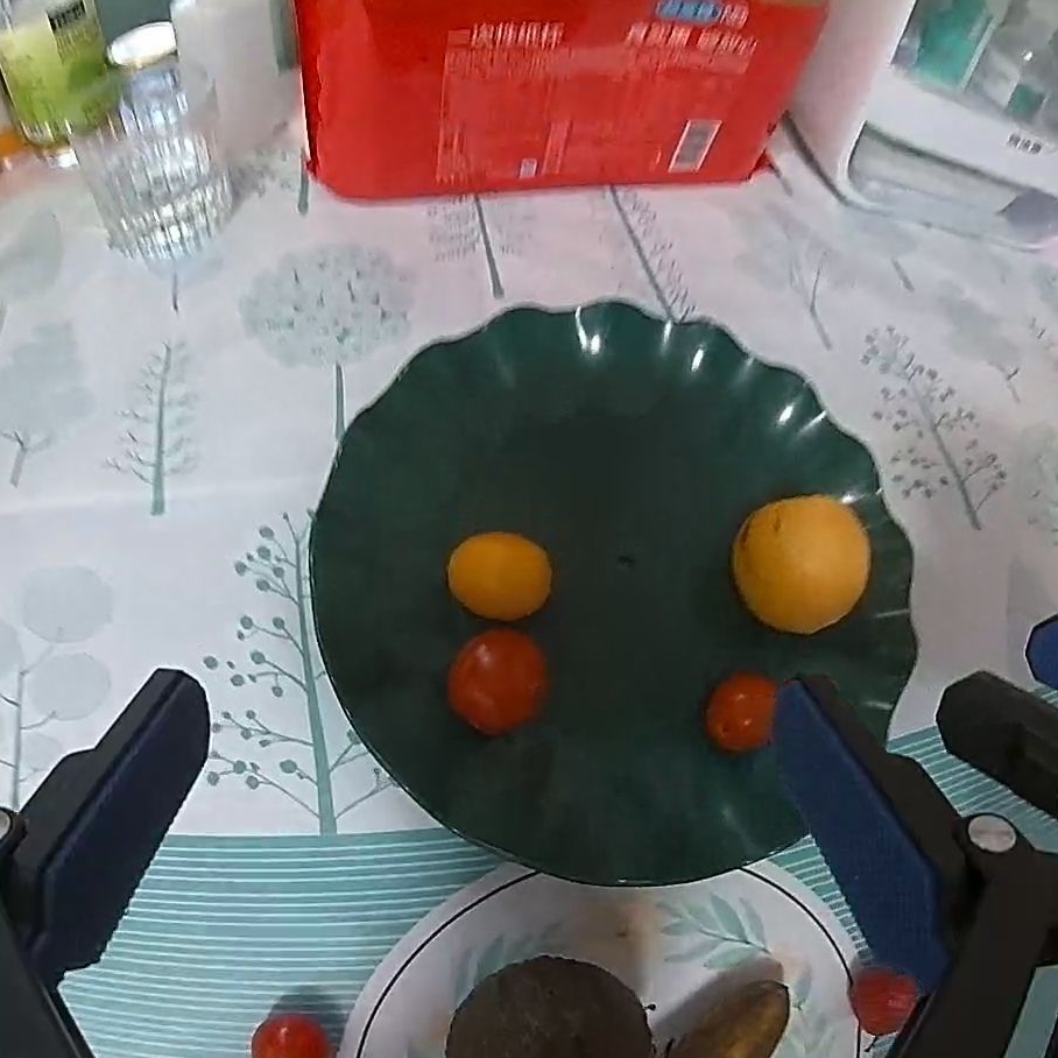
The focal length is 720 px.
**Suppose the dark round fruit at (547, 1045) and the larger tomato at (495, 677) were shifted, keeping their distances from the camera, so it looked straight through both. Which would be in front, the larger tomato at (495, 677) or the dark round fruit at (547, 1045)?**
the dark round fruit

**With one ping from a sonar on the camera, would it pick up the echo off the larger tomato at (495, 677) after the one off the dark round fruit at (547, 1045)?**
yes

